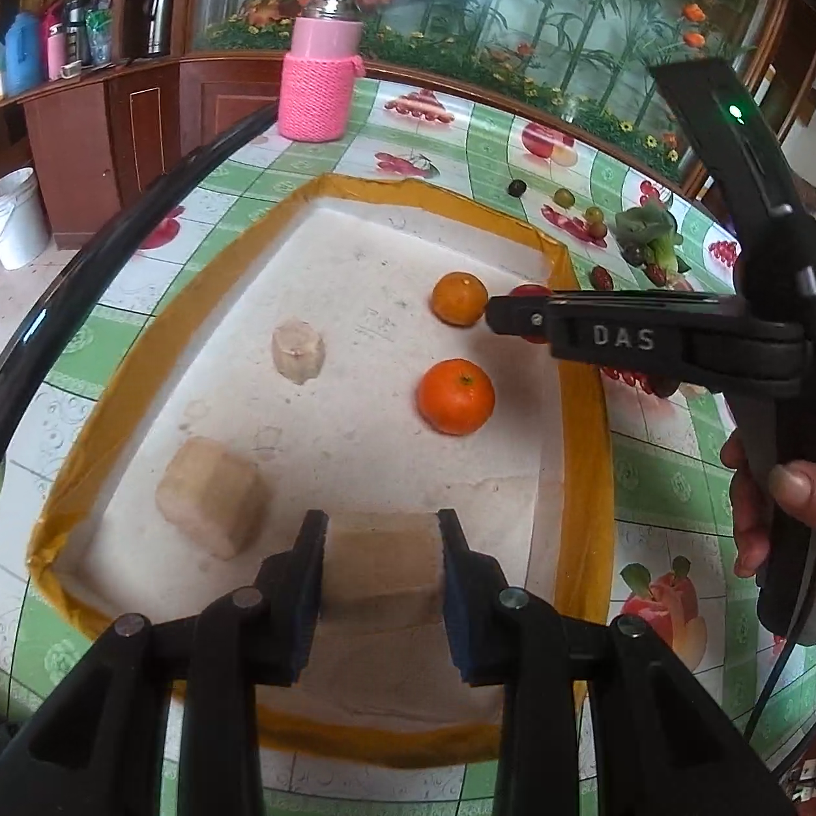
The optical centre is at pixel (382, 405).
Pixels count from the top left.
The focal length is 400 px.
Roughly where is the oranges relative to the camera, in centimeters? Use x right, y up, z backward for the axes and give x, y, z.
(3.3, 0.9, -17.2)

